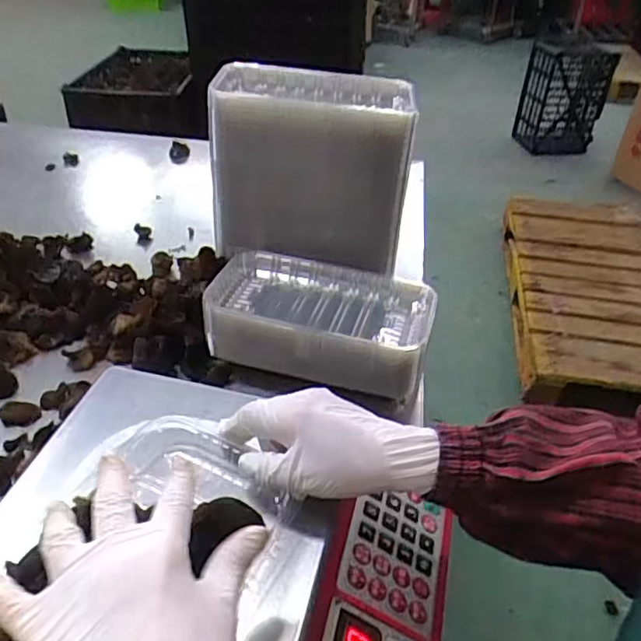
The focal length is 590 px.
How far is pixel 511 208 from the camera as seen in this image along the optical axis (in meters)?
2.60

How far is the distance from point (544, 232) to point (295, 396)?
2238 millimetres

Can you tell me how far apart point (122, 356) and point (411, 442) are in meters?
0.41

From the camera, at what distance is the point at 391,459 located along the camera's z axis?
361 millimetres

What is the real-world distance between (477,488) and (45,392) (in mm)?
464

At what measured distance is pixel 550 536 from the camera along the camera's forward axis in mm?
376

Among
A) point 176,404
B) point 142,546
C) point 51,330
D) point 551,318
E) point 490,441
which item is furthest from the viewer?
point 551,318

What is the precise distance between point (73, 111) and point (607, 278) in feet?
7.04

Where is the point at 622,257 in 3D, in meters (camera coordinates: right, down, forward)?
(1.183, -0.245, 2.309)

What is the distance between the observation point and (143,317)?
669mm

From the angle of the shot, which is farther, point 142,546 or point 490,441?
point 490,441

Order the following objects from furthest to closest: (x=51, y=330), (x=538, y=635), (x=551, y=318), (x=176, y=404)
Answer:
1. (x=551, y=318)
2. (x=538, y=635)
3. (x=51, y=330)
4. (x=176, y=404)

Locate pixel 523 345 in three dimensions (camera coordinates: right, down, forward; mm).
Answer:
(658, 82, 1915)

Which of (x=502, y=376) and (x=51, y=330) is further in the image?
(x=502, y=376)

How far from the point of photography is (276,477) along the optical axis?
0.37 m

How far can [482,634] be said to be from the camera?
1190mm

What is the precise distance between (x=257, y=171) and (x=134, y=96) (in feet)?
5.47

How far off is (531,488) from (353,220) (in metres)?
0.49

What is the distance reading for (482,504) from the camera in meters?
0.36

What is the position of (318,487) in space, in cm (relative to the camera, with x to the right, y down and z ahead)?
(-0.1, 10.3, 36.5)

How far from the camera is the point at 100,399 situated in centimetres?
46.8

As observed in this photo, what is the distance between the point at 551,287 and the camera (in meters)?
2.10

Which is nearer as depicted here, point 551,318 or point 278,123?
point 278,123
